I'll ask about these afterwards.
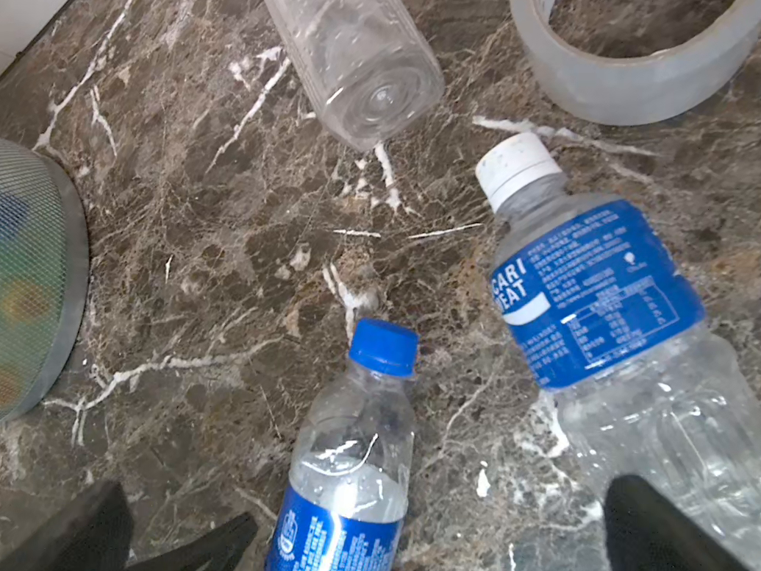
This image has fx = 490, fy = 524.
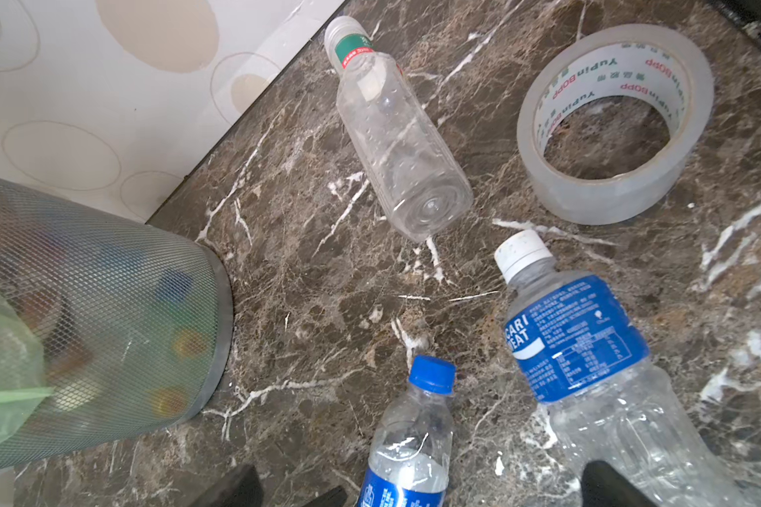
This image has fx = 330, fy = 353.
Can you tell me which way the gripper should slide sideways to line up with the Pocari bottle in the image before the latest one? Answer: right
